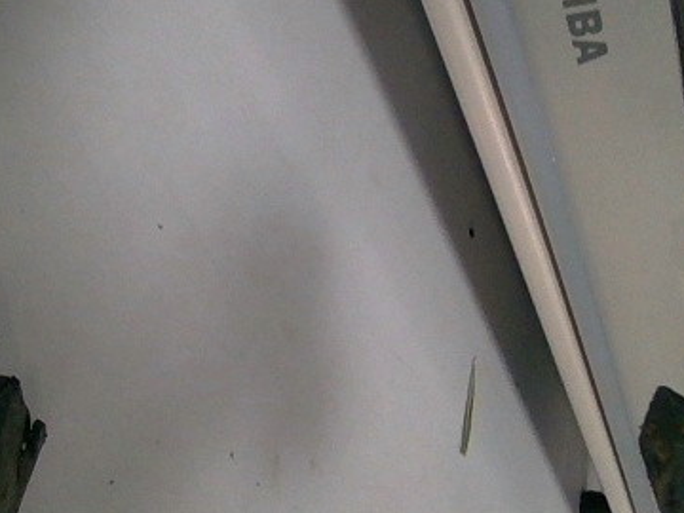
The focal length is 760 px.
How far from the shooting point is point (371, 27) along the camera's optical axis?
20.0 cm

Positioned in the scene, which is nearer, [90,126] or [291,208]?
[90,126]

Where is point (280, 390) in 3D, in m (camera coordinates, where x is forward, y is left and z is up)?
(0.155, 0.013, -0.028)

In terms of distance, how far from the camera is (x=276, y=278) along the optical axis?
0.511 ft

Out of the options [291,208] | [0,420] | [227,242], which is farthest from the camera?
[291,208]

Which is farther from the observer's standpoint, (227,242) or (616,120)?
(616,120)

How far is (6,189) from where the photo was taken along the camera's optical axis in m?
0.10

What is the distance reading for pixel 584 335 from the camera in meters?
0.22

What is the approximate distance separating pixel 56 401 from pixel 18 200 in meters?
0.03

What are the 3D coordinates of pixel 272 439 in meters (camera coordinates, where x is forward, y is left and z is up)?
(0.152, 0.014, -0.037)

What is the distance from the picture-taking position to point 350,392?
0.18 metres

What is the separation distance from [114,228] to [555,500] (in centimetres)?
28.2

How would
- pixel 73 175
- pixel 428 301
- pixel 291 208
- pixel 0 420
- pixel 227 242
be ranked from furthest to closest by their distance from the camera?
pixel 428 301 → pixel 291 208 → pixel 227 242 → pixel 73 175 → pixel 0 420

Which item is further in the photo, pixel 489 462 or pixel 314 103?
pixel 489 462

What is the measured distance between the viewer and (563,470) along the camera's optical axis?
0.35 metres

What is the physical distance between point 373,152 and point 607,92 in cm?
5.9

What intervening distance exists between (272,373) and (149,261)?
42 mm

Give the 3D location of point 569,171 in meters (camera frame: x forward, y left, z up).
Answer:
(0.180, -0.051, 0.019)

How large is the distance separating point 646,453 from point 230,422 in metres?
0.07

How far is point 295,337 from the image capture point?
16.1cm

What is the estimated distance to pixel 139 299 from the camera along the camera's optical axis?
12.0cm

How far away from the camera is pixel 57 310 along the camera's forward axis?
0.344 ft

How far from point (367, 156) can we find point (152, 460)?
0.10 meters
